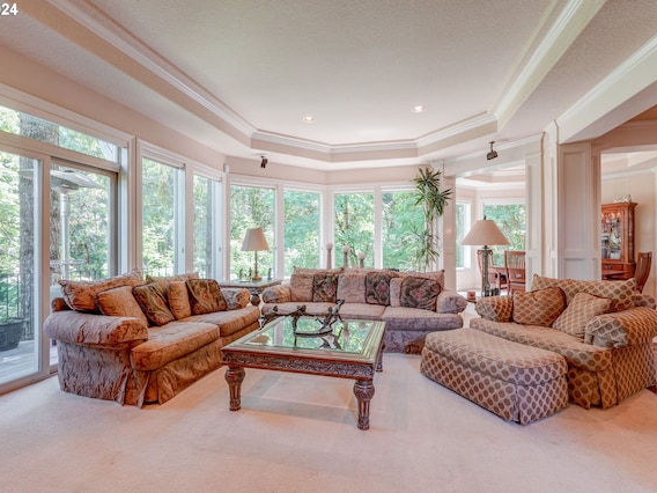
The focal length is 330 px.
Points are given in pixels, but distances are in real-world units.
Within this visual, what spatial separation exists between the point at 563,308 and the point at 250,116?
4325 millimetres

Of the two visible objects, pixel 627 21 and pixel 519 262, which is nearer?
pixel 627 21

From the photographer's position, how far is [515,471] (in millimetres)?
1716

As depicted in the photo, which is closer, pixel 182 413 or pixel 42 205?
pixel 182 413

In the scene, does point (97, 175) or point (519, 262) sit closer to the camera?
point (97, 175)

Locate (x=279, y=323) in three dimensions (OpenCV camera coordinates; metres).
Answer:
(-0.47, 0.74, 3.16)

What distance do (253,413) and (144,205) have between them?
2877 millimetres

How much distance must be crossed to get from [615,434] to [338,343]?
185 cm

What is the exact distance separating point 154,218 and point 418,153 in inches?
165

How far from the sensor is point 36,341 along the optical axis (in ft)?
9.78

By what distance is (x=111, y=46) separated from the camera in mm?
2756

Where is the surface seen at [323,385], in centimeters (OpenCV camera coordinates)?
(-4, 119, 280)

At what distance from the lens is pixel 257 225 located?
235 inches

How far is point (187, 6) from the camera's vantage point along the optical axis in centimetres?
243

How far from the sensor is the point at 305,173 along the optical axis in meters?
6.30

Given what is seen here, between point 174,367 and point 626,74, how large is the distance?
441cm

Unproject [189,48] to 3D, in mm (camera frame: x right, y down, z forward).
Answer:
(-1239, -1769, 2954)

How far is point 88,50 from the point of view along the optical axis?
2.57m

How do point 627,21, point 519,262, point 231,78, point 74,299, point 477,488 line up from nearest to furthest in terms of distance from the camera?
point 477,488
point 627,21
point 74,299
point 231,78
point 519,262

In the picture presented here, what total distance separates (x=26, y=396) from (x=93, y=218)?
174 cm

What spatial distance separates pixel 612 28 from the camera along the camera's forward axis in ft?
7.13

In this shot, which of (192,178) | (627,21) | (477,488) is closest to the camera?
(477,488)

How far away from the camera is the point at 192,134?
14.9ft
